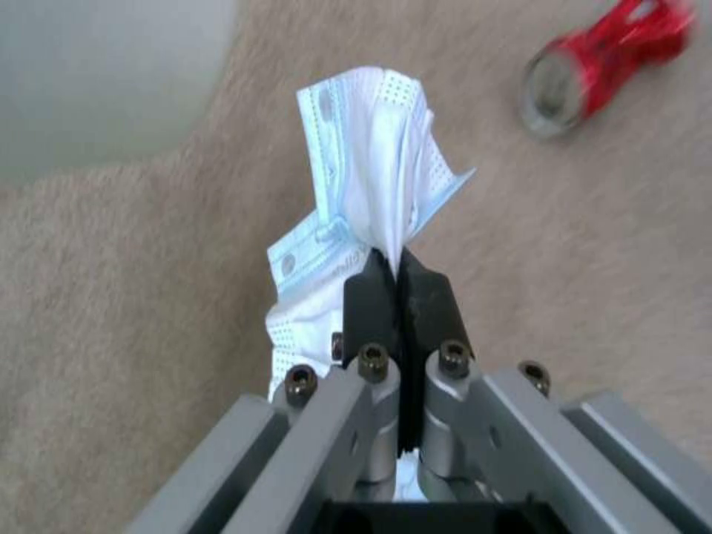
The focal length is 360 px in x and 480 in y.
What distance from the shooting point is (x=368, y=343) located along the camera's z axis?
0.098 meters

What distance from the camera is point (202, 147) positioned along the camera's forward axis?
0.372 metres

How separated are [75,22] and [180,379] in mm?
416

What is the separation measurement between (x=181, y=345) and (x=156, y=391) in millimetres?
36

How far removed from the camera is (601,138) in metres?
0.298

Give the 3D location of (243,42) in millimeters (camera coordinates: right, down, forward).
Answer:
(-122, -181, 388)

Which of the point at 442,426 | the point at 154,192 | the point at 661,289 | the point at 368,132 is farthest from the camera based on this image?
the point at 154,192

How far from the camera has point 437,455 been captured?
0.312 ft

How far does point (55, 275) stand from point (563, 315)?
0.484m

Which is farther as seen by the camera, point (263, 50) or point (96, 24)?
point (96, 24)

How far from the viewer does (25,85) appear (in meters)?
0.463

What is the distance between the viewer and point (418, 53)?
35.4 centimetres

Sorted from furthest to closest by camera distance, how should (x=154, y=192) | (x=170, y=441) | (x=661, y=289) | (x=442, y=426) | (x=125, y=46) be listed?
1. (x=125, y=46)
2. (x=154, y=192)
3. (x=170, y=441)
4. (x=661, y=289)
5. (x=442, y=426)

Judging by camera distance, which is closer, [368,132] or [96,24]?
[368,132]

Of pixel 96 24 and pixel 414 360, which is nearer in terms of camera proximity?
pixel 414 360

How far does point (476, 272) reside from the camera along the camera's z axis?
0.952 ft

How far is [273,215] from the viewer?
33.9 centimetres

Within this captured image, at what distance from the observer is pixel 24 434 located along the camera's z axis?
1.105 feet

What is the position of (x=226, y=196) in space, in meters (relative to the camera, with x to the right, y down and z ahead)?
(-0.128, -0.051, 0.354)

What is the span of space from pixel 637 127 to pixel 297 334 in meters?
0.313

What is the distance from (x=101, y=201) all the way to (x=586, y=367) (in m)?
0.471

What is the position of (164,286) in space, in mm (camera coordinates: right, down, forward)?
(-185, 15, 345)

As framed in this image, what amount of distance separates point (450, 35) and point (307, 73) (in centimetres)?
14.4
